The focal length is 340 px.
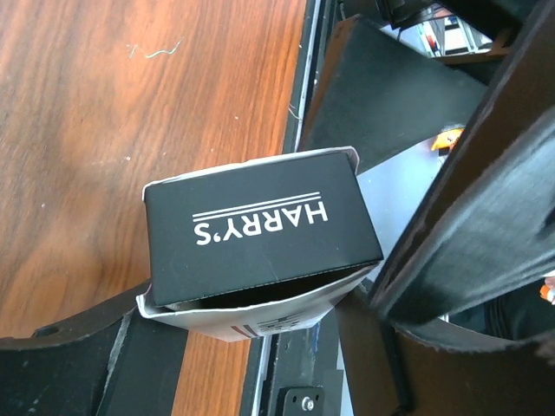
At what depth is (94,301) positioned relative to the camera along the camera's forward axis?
0.215 meters

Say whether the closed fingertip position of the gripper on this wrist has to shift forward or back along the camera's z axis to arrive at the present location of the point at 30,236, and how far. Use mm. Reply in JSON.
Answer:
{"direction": "forward", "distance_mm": 44}

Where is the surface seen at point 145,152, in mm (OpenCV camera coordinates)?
(-103, -43, 252)

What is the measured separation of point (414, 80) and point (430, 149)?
719 millimetres

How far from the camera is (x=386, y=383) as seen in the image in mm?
77

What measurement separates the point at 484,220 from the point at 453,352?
0.084ft

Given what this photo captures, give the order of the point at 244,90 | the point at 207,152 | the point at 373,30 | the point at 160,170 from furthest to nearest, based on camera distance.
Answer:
the point at 244,90, the point at 207,152, the point at 160,170, the point at 373,30

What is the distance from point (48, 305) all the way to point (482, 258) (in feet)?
0.733

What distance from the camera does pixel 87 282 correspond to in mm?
213

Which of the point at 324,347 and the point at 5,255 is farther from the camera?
the point at 324,347

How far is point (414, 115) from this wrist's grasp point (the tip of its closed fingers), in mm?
94

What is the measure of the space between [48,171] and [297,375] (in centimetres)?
29.5

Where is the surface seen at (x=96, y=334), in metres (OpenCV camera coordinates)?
(-0.039, 0.026, 0.071)

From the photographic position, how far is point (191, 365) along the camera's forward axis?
0.264 meters

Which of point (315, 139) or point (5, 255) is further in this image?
point (5, 255)

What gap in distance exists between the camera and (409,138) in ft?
0.496

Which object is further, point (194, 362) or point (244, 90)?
point (244, 90)

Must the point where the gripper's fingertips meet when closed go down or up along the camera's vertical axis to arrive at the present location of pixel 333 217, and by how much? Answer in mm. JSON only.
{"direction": "up", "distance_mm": 22}

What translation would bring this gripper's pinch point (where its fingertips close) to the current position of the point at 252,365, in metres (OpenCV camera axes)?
(-0.020, 0.120, 0.166)

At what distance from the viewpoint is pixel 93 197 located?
8.68 inches

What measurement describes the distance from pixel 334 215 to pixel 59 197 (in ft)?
0.621

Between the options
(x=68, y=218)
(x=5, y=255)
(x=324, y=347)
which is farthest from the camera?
(x=324, y=347)

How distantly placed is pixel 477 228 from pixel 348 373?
0.077 m

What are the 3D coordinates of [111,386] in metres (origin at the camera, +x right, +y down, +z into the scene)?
(-0.038, 0.039, 0.073)

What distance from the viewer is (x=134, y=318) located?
86 mm

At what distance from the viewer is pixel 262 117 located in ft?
1.178

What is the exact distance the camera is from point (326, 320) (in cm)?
40.0
